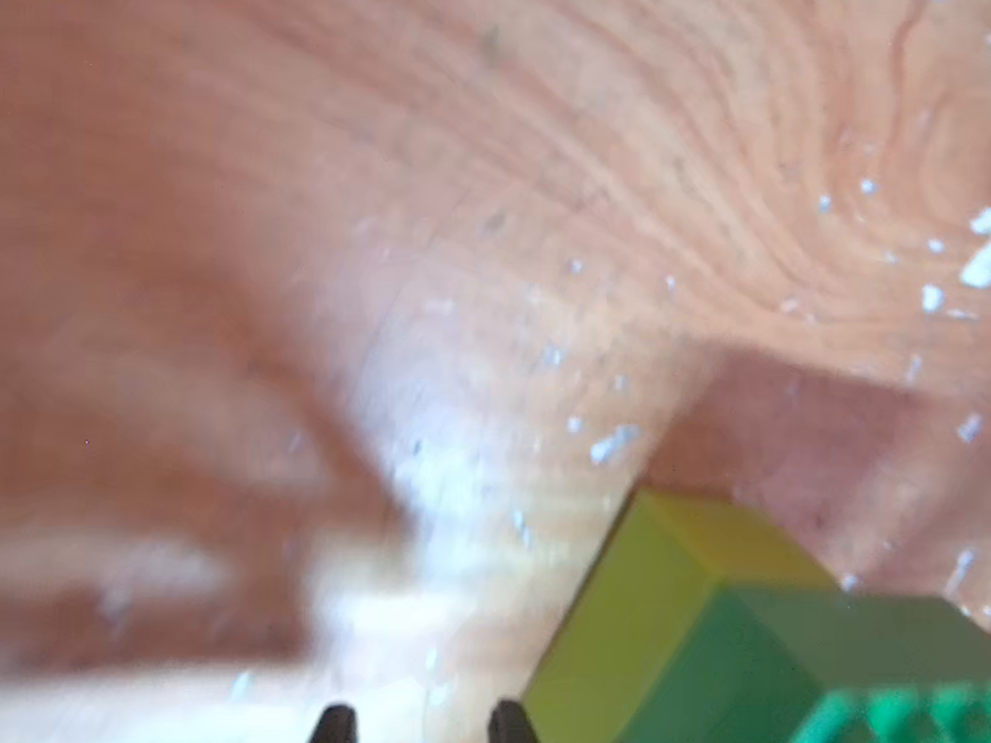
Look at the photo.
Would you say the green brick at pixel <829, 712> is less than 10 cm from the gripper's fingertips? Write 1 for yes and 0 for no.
1
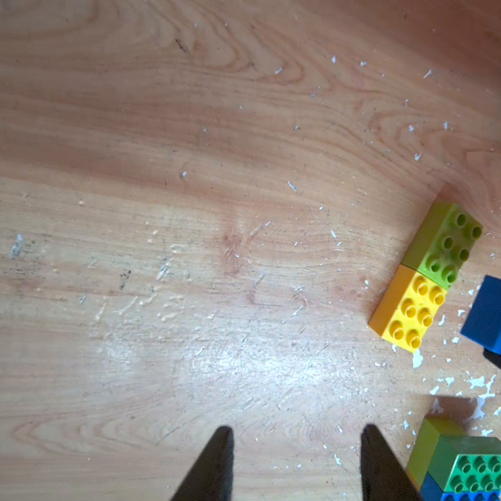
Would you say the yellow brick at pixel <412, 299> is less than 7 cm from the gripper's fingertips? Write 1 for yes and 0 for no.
0
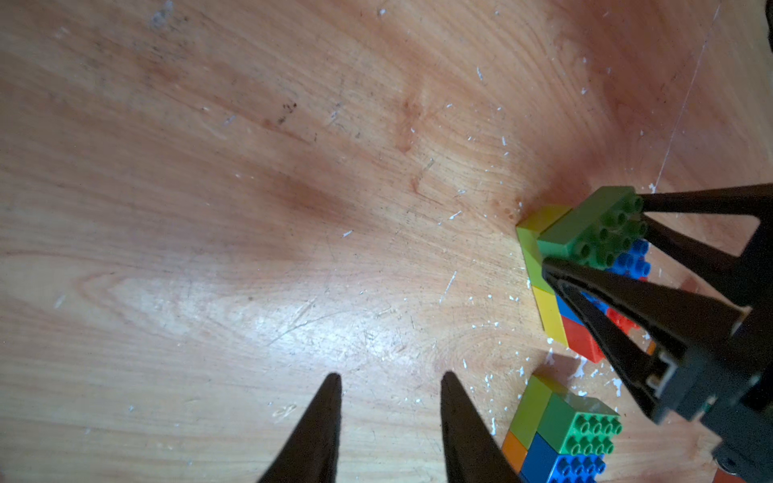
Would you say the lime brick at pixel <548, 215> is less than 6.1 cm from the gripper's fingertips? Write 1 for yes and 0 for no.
0
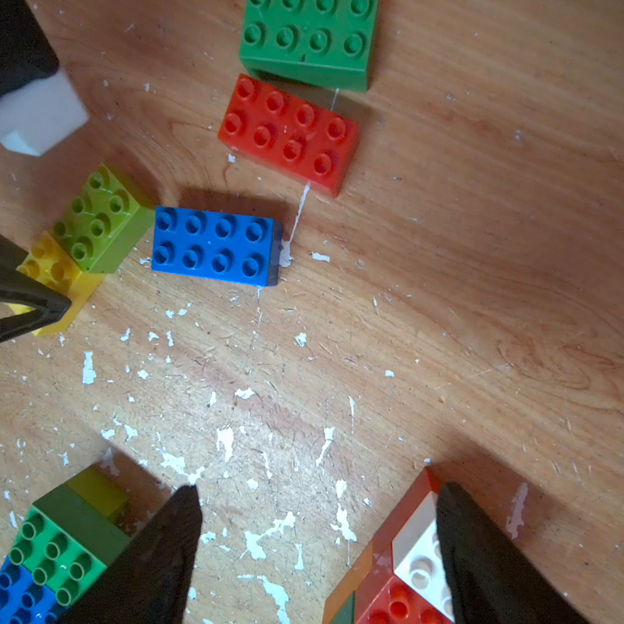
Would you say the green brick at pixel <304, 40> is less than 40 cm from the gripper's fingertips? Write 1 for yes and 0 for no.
1
